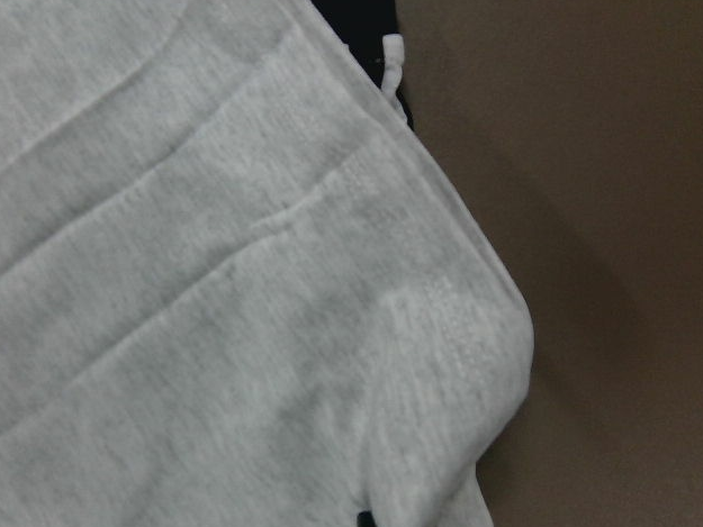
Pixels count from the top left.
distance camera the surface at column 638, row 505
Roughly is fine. About 16 cm from the camera.
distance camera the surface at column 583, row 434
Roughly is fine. About 17 cm from the camera.
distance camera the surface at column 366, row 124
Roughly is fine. About 17 cm from the camera.
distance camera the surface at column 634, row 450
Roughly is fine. About 17 cm from the camera.
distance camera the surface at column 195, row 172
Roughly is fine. About 17 cm from the camera.
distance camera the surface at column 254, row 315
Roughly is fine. About 17 cm from the camera.
